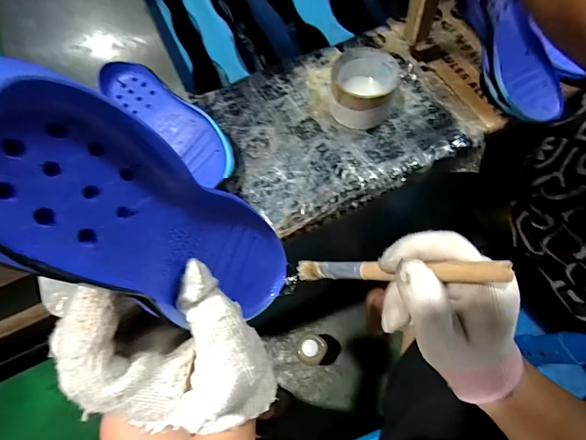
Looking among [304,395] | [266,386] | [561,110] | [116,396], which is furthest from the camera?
[304,395]

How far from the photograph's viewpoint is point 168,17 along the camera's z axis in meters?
0.611

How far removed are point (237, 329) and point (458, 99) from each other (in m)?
0.405

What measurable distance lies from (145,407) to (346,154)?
0.317 metres

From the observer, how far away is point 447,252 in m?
0.181

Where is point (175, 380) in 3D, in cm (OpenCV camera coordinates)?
(-6.1, 8.4, 18.0)

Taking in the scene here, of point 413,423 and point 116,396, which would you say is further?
point 413,423

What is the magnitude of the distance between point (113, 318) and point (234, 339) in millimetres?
62

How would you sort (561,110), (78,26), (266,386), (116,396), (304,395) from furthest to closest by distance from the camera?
(304,395), (78,26), (561,110), (266,386), (116,396)

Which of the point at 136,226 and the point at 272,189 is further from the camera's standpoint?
the point at 272,189

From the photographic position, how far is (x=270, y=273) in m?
0.267

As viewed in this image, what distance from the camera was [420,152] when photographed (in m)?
0.392

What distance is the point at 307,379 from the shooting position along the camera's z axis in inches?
34.82

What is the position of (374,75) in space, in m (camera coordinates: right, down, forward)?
(0.099, -0.173, 0.394)

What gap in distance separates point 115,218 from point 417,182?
1.952 feet

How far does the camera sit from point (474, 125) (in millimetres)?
406

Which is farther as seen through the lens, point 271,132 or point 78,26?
point 78,26

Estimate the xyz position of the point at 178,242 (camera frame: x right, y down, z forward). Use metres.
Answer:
(-0.062, 0.012, 0.187)

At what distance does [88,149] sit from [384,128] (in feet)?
1.141

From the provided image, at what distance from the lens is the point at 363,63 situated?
1.315 ft

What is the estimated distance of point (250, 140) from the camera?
42.4 centimetres

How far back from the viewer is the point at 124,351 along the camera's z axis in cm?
18.4

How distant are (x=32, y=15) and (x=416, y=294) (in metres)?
0.665
